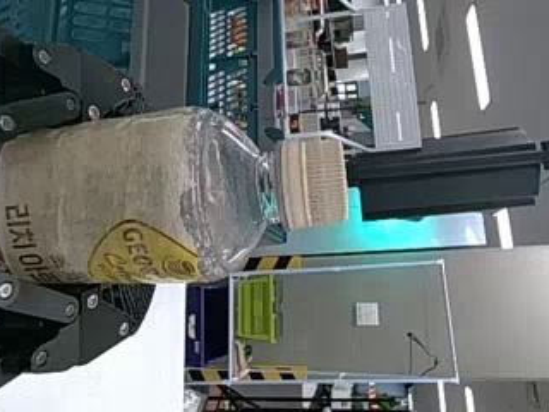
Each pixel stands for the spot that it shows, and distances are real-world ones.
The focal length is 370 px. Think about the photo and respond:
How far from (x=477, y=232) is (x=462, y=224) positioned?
0.098 metres

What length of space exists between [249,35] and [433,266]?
6.154 ft

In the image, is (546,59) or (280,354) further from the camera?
(546,59)

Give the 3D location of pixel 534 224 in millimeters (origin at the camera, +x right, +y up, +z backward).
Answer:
(2214, -154, -3047)

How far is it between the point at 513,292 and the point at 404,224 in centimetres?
68.8

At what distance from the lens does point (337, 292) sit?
219.7 cm

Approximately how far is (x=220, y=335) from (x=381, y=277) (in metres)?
0.967

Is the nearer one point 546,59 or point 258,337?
point 258,337

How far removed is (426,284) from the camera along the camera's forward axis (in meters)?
2.089

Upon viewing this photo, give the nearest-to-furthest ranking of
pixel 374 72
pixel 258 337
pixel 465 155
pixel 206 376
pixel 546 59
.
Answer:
1. pixel 465 155
2. pixel 374 72
3. pixel 258 337
4. pixel 206 376
5. pixel 546 59

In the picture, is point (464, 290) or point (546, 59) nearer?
point (464, 290)

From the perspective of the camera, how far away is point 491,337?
1.950m

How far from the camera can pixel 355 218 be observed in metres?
2.281

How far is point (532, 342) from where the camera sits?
1.894 metres

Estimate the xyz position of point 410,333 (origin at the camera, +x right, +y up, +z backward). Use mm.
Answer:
(753, -705, -2015)

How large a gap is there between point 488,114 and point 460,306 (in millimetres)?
2848

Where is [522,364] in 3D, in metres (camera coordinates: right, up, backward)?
(1.305, -0.836, -1.886)

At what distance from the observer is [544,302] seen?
75.45 inches

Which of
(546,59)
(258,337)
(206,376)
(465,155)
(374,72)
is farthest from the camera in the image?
(546,59)

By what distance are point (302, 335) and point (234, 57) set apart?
1.886m

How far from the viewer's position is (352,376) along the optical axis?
204.9 cm

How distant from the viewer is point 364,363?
2078 mm

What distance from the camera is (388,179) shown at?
1.515 meters
